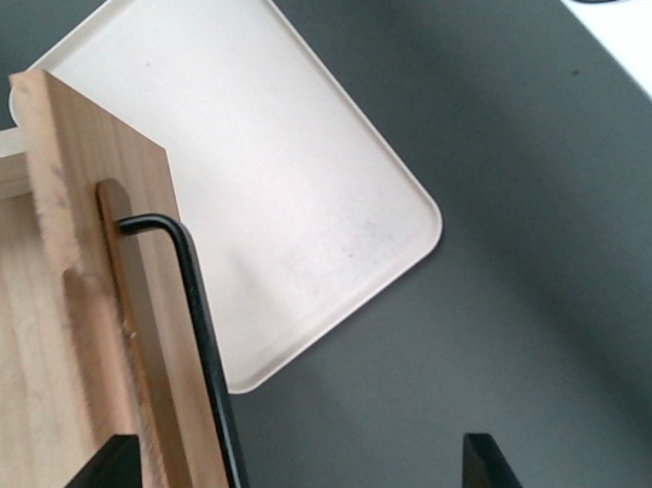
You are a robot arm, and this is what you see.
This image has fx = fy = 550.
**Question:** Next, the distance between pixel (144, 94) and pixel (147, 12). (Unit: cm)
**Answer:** That's roughly 8.0 cm.

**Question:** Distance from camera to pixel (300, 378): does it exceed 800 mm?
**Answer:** no

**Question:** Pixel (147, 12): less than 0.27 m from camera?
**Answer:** no

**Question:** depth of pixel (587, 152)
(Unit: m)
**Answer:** The camera is 0.493 m from pixel (587, 152).

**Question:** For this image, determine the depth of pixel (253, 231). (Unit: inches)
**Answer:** Depth: 20.5 in.

